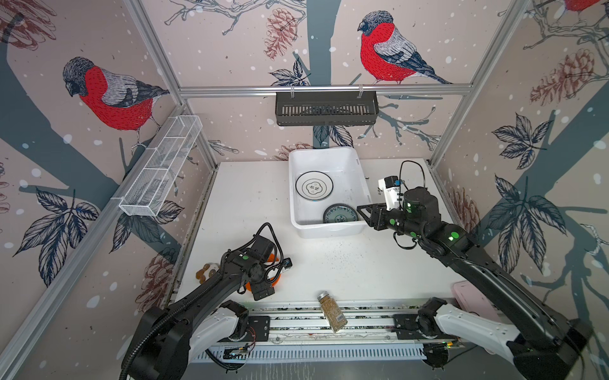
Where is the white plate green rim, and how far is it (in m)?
(311, 185), 1.111 m
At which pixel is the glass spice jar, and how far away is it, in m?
(337, 320), 0.723 m
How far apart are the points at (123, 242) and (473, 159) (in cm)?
128.5
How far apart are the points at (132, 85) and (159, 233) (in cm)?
51.9
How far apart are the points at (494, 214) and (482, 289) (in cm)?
52.1
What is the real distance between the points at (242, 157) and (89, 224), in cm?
72.8
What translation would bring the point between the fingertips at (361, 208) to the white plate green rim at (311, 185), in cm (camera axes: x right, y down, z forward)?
-15.4, -6.5, 39.9
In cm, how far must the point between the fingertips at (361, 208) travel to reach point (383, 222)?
10.3
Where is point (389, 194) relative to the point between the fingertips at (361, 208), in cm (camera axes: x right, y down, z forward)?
6.1, -4.7, -8.1
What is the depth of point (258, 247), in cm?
69.4
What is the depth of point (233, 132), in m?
1.128
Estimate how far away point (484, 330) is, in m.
0.517
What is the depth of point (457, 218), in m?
1.065
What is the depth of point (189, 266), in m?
0.902
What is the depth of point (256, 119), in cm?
107.9
